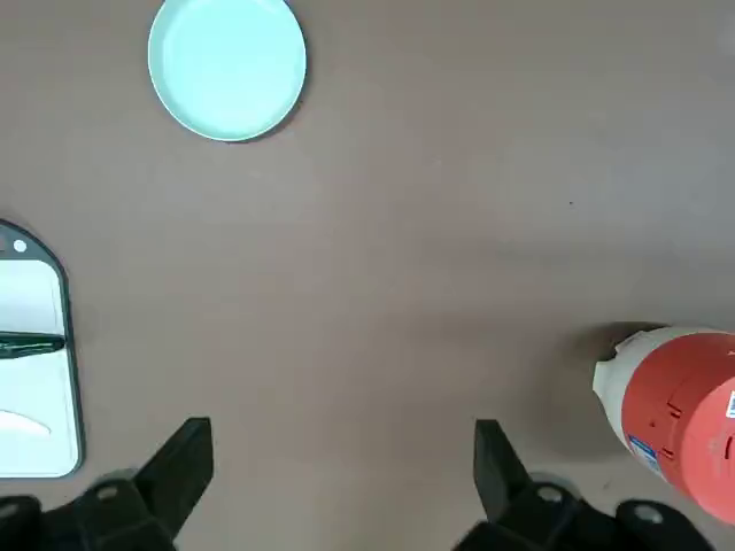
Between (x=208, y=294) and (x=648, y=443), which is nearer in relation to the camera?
(x=648, y=443)

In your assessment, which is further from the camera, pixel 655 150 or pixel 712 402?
pixel 655 150

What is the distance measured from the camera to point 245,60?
540 mm

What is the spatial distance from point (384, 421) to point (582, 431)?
275 millimetres

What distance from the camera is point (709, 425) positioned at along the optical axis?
412mm

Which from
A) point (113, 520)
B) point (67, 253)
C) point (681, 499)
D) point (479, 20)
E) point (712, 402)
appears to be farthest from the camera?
point (681, 499)

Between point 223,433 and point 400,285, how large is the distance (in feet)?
1.05

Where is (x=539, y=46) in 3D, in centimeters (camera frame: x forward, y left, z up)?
(53.8, -20.6, 28.7)

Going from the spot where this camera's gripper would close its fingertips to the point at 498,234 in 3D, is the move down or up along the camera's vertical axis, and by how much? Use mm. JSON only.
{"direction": "up", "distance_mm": 111}

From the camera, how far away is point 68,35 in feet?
1.77

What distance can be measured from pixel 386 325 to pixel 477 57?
1.155 ft

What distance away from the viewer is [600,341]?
23.30 inches

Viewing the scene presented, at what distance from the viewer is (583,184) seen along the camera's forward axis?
1.842ft

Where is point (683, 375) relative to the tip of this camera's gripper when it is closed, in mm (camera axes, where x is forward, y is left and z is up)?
(292, -327, -45)

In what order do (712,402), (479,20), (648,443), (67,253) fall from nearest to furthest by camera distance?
(712,402), (648,443), (479,20), (67,253)

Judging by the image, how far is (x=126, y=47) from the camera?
0.54m

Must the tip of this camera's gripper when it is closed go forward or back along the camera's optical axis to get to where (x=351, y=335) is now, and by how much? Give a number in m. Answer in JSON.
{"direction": "forward", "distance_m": 0.437}

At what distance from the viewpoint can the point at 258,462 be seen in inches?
24.46

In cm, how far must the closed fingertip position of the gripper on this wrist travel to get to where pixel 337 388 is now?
45.9

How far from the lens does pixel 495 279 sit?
22.86 inches

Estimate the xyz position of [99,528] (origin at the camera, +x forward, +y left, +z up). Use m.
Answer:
(0.083, 0.051, -0.047)

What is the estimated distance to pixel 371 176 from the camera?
1.844 feet

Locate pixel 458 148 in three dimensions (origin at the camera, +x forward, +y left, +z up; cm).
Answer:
(55.6, -11.2, 16.7)

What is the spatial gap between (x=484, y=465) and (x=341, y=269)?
0.46 metres

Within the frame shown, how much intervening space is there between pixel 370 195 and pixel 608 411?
403mm

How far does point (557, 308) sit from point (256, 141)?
17.45 inches

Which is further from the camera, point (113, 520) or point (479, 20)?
point (479, 20)
